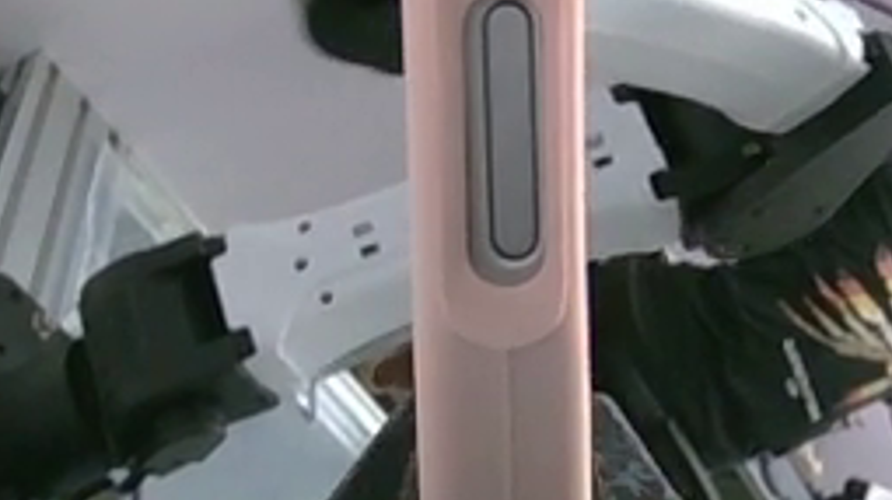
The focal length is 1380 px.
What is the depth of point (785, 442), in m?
2.225
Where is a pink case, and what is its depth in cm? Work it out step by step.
Location: (501, 99)
Edges: (414, 239), (582, 235)
Size in pixels = sqrt((582 - 414)^2 + (239 - 235)^2) = 168 px
Actual size ≈ 1.1 cm
Distance from the camera = focal length * actual size / size in pixels = 1380 * 1.1 / 168 = 9.0 cm
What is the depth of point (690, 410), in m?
2.143
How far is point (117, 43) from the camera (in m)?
0.858
